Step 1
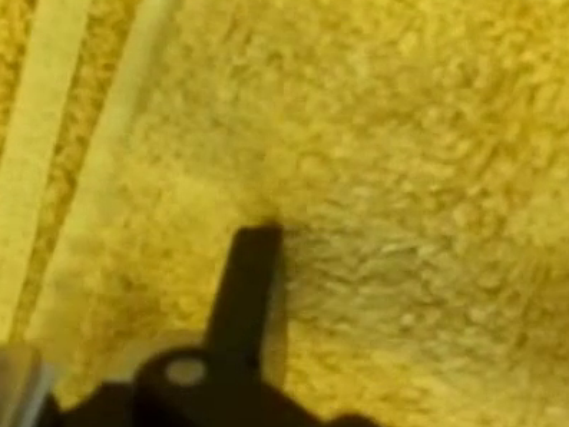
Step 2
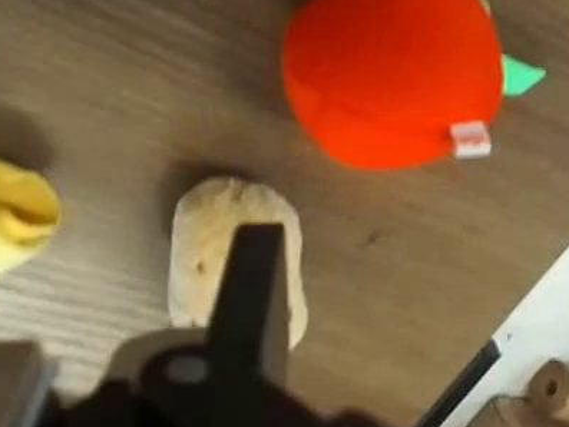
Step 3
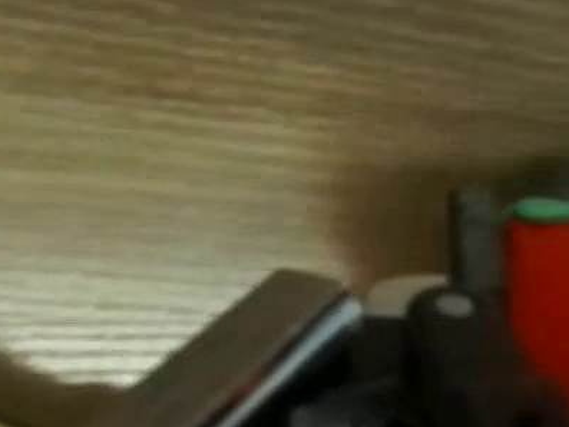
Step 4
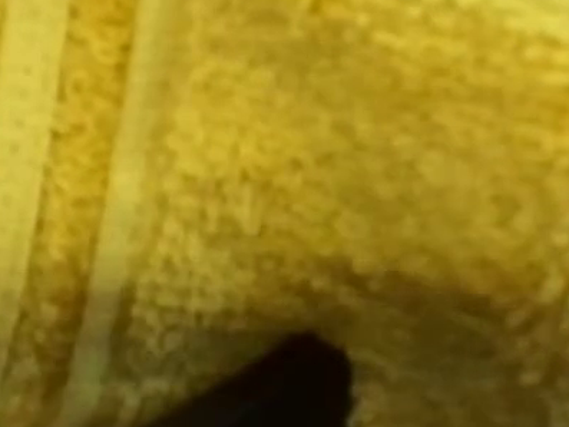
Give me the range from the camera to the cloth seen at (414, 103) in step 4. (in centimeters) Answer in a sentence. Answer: The scene depth at the cloth seen at (414, 103) in step 4 is 12.5 cm.
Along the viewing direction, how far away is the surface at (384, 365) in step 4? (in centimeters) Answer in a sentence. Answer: The surface at (384, 365) in step 4 appears at a camera distance of 13.2 cm.
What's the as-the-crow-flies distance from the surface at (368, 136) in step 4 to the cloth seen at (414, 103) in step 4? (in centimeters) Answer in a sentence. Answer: The cloth seen at (414, 103) in step 4 lies at a distance from the surface at (368, 136) in step 4 of about 0.7 cm.
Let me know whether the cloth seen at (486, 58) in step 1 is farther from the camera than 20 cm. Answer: No
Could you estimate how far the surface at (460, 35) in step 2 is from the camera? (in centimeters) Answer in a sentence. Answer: The distance between the lens and the surface at (460, 35) in step 2 is 23.2 cm.
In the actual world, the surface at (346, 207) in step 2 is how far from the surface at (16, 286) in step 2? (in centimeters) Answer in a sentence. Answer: The distance of the surface at (346, 207) in step 2 from the surface at (16, 286) in step 2 is about 9.4 cm.
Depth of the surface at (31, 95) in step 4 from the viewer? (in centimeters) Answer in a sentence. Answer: From the lens, the surface at (31, 95) in step 4 is about 12.9 cm away.
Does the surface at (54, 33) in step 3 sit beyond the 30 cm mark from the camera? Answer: No
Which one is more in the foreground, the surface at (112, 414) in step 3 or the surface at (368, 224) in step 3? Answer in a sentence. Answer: Looking at the surface at (112, 414) in step 3 and the surface at (368, 224) in step 3, the camera sits closer to the surface at (112, 414) in step 3.
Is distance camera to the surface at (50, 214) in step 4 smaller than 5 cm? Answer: No
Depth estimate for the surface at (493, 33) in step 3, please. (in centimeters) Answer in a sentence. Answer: From where the picture was taken, the surface at (493, 33) in step 3 is about 15.8 cm away.
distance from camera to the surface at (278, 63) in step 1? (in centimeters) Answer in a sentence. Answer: Looking through the camera, the surface at (278, 63) in step 1 is about 15.4 cm away.
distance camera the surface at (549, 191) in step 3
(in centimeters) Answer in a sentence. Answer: Along the camera's viewing axis, the surface at (549, 191) in step 3 is 17.6 cm out.
